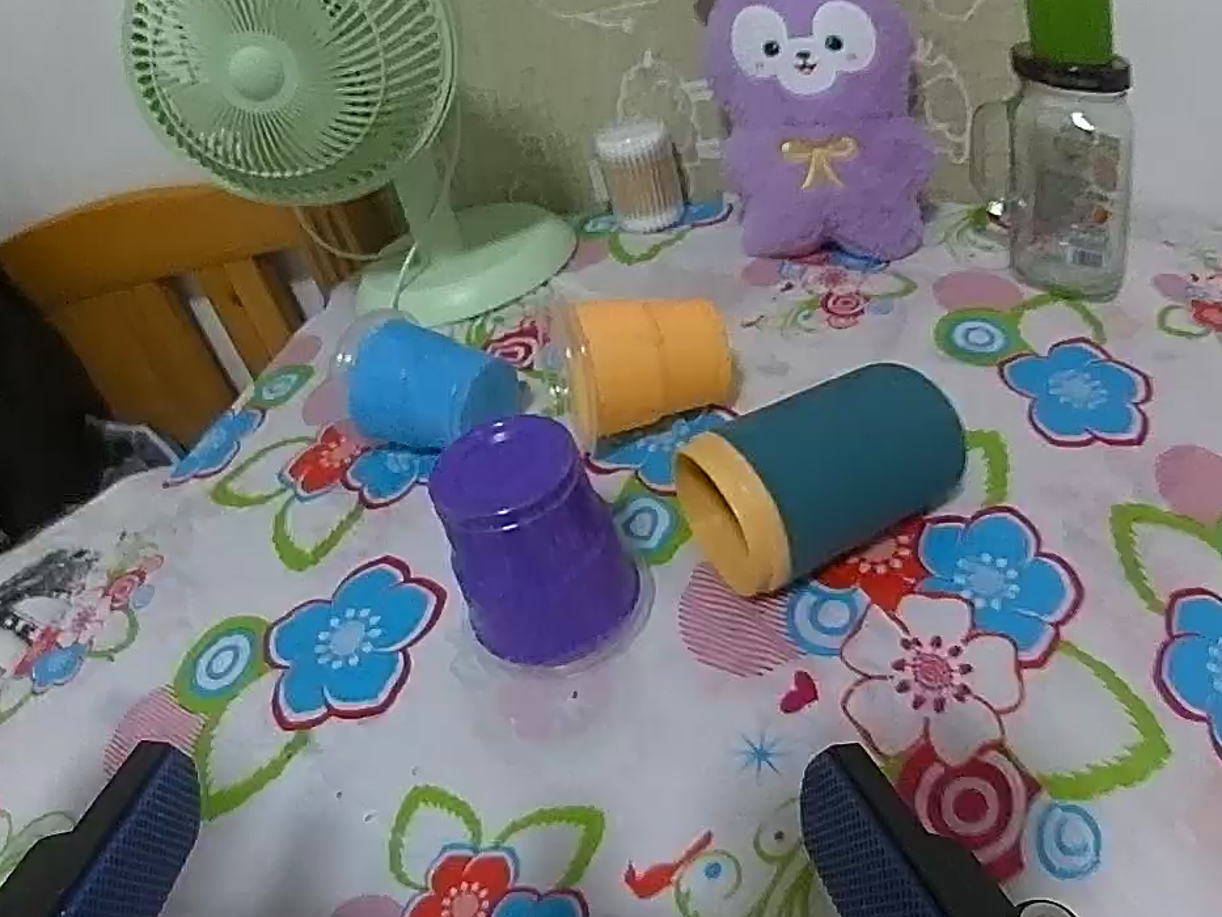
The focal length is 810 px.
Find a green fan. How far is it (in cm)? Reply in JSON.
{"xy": [296, 55], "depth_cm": 38.6}
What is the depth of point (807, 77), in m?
0.401
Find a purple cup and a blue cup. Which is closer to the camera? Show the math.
Purple cup: pixel (535, 553), depth ≈ 27.0 cm
Blue cup: pixel (423, 389), depth ≈ 39.4 cm
Comparison: 27.0 < 39.4
Answer: purple cup
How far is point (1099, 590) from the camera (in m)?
0.245
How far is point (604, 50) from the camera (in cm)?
51.9
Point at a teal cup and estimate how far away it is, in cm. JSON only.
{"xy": [833, 474], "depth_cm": 27.0}
